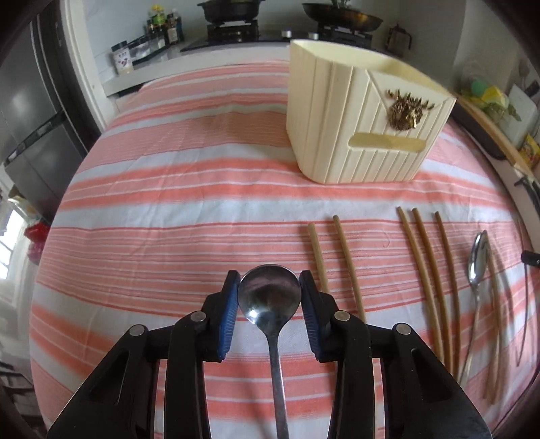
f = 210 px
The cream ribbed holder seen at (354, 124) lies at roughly 14.6 centimetres from the camera.
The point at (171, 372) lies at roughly 4.6 centimetres from the camera.
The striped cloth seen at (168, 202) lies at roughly 19.4 centimetres from the camera.
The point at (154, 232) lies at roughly 17.7 centimetres from the camera.
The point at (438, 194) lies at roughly 20.5 centimetres from the camera.
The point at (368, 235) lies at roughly 17.6 centimetres from the camera.
